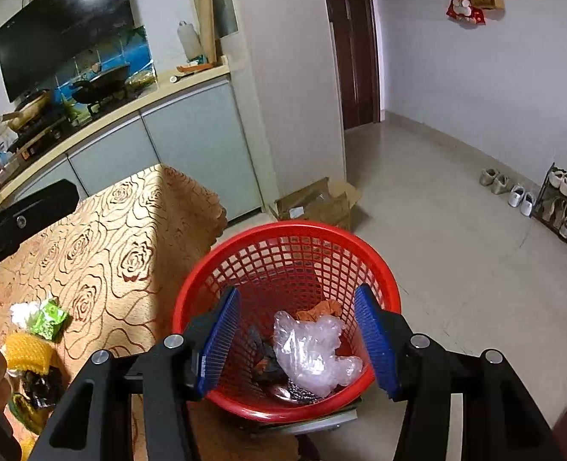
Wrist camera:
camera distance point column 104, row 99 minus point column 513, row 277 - 12.3 centimeters.
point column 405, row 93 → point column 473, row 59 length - 72.4 centimeters.
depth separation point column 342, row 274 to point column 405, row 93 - 143.1 centimeters.
